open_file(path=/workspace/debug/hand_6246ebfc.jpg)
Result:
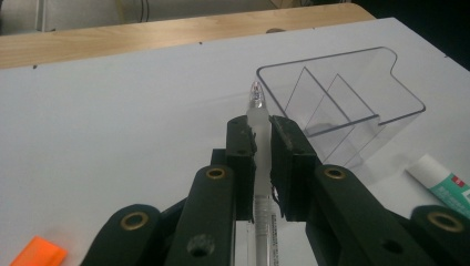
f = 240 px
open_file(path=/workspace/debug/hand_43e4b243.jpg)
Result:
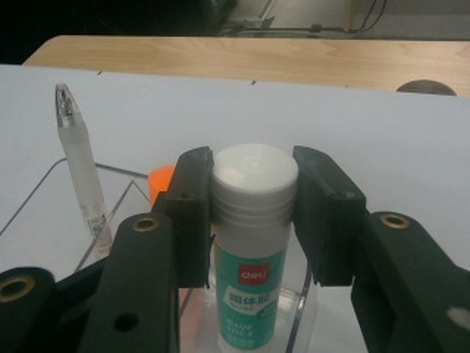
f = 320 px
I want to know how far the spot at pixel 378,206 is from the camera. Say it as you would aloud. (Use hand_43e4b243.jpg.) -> Twenty-one centimetres.
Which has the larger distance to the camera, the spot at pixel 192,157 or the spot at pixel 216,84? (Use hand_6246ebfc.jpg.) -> The spot at pixel 216,84.
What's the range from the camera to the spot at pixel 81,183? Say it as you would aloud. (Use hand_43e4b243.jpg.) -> Fourteen centimetres.
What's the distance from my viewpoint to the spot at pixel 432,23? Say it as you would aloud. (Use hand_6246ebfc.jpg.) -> Fifty-nine centimetres.
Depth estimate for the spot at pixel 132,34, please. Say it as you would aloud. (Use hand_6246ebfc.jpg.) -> Thirty-seven centimetres.
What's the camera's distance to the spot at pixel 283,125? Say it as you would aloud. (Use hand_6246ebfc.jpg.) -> Ten centimetres.
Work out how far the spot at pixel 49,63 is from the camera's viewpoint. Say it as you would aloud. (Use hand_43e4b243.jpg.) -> Forty-six centimetres.
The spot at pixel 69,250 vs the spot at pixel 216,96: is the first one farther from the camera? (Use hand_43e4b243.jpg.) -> No.
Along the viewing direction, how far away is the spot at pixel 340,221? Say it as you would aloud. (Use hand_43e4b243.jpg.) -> Seven centimetres.
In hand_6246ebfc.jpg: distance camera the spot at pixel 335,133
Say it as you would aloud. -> Fifteen centimetres.
